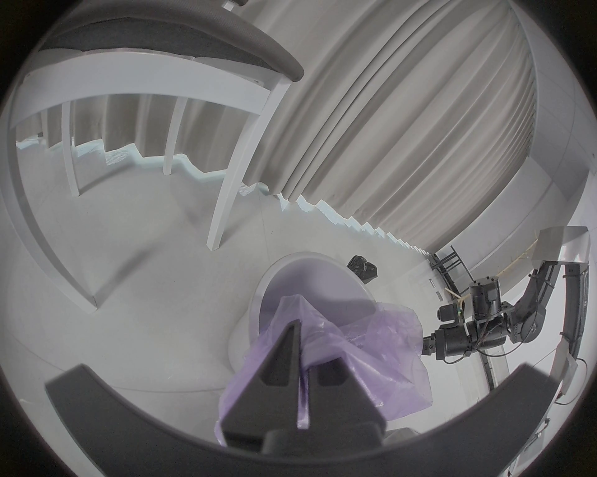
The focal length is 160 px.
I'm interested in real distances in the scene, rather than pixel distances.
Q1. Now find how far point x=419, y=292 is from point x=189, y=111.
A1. 176.2 cm.

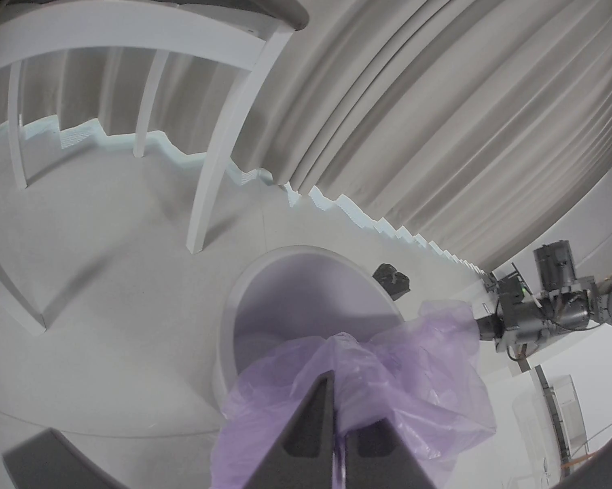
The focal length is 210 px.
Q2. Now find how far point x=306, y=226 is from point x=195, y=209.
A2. 39.7 cm.

